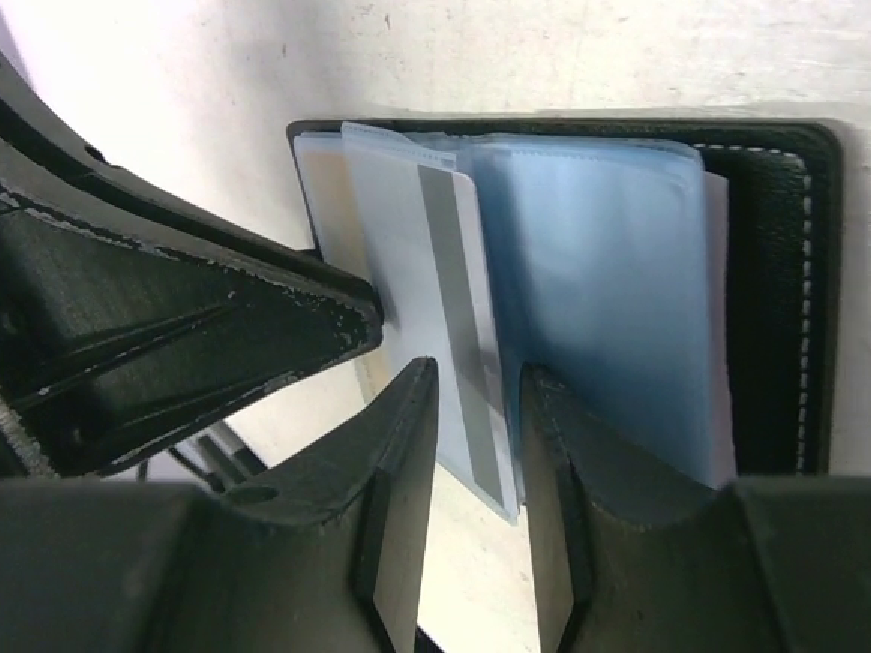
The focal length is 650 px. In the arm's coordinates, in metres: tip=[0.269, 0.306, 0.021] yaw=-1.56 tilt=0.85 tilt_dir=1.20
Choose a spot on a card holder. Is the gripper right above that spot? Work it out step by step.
Card holder: pixel (775, 158)
Where the gripper would land: (478, 372)
Offset right in the image ≈ 0.051 m
Offset up in the image ≈ 0.065 m
Image right, in the arm's axes = (cos(yaw), sin(yaw)) = (cos(-1.56), sin(-1.56)) = (0.011, -1.000)
Image up, in the arm's axes = (-sin(yaw), cos(yaw)) = (1.000, 0.011)
Move = offset right × image right + offset up × image up = 0.051 × (0.011, -1.000) + 0.065 × (1.000, 0.011) = (0.066, -0.050) m
New position = tip + move = (0.269, 0.306) + (0.066, -0.050) = (0.335, 0.256) m
Length of the move = √(0.066² + (-0.050)²) = 0.083 m
Lined up (within 0.02 m)? 0.083 ≥ 0.02, so no
